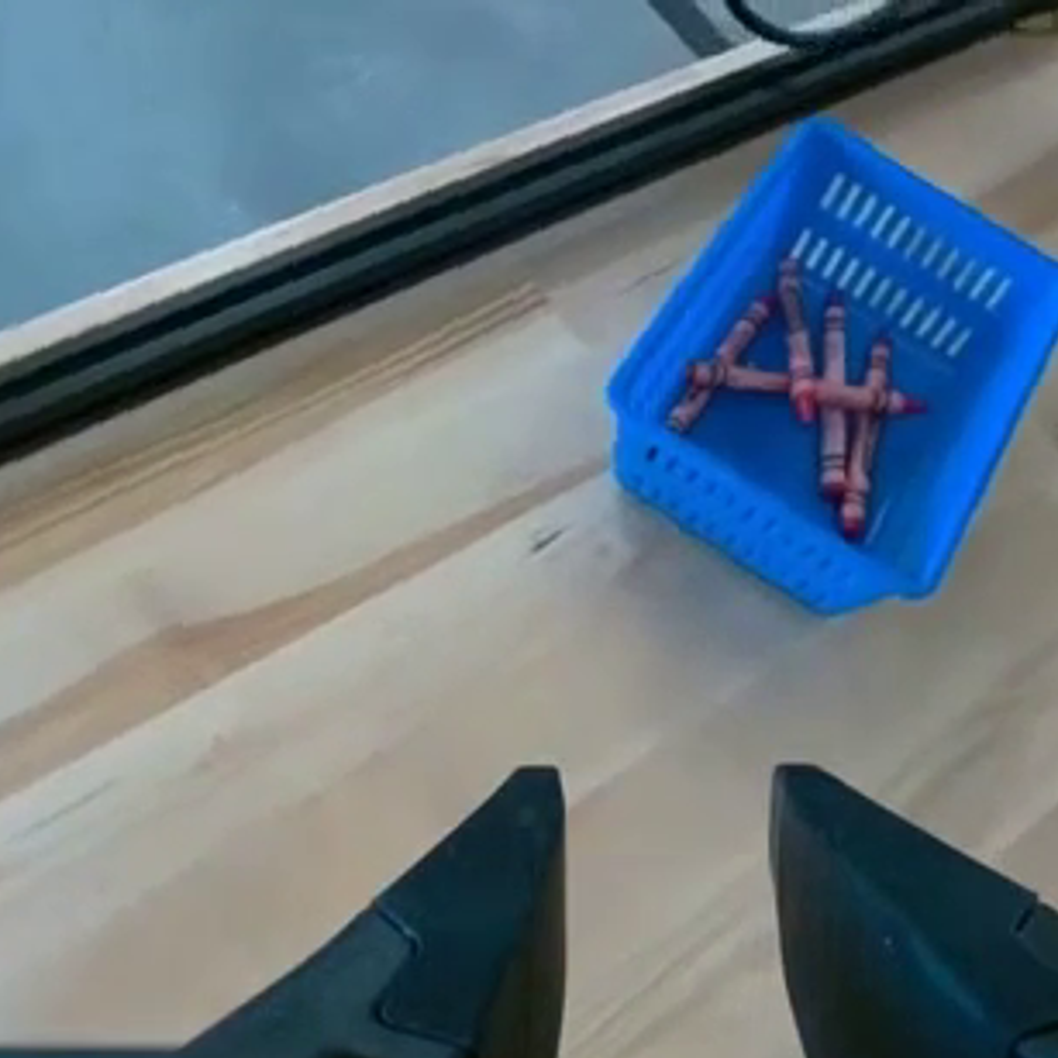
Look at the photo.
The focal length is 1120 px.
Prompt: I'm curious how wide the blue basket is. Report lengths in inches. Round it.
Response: 5

